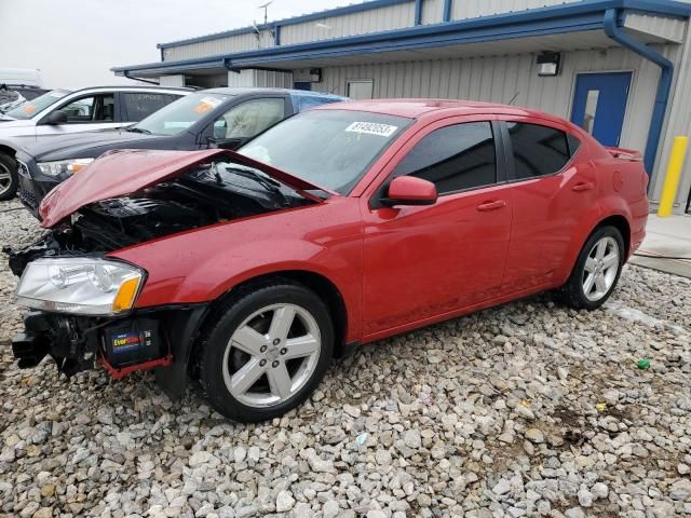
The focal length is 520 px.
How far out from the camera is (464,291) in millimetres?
3336

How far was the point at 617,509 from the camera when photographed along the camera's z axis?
88.9 inches

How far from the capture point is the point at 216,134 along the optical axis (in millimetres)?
5906

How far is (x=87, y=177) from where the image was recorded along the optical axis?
8.86 feet

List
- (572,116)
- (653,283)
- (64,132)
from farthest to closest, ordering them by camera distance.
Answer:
(572,116) → (64,132) → (653,283)

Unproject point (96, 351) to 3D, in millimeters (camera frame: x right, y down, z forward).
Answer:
(-1128, 418, 2334)

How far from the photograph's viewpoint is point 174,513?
2.15 metres

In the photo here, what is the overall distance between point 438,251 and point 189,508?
1865mm

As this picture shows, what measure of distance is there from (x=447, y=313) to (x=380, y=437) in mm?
1004

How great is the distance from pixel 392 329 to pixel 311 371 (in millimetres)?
575

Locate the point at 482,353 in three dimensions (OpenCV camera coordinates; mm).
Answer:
(943, 652, 3555)

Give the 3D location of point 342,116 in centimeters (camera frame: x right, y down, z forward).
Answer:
(-2, -97, 348)

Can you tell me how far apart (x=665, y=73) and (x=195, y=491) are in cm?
848

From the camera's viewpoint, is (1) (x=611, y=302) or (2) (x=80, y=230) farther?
(1) (x=611, y=302)

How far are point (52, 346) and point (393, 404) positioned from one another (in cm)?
177

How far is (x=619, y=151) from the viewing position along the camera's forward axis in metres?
4.62

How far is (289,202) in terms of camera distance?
2.68 m

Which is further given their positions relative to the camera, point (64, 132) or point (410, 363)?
point (64, 132)

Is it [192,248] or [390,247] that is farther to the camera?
[390,247]

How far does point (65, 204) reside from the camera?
248cm

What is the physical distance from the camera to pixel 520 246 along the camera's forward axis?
11.6 ft

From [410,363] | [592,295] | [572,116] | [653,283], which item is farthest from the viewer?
[572,116]

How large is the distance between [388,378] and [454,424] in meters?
0.54
